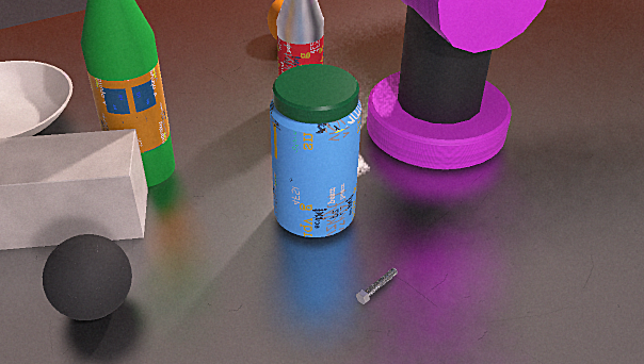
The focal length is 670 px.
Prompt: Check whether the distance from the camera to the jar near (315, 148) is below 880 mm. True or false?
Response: True

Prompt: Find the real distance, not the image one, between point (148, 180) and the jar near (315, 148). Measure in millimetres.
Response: 192 mm

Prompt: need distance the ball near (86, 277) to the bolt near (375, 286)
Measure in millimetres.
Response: 215 mm

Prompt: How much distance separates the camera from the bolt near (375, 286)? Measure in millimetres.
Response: 518 mm

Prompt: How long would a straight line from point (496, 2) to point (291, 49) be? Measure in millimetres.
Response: 202 mm

